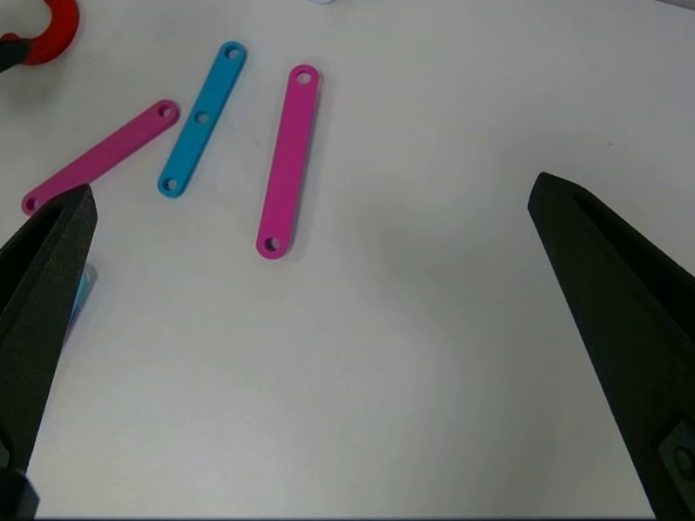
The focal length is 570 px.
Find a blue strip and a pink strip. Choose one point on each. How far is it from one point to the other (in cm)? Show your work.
Blue strip: at (228, 63), depth: about 39.5 cm
Pink strip: at (158, 118), depth: about 39.6 cm
Difference across the image: about 6.2 cm
Depth difference = 39.6 - 39.5 = 0.1 cm
Total distance = sqrt(difference across the image^2 + depth difference^2) = sqrt(6.2^2 + 0.1^2) = 6.2 cm
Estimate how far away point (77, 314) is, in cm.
37.8
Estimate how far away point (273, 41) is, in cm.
40.4
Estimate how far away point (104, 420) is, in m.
0.359
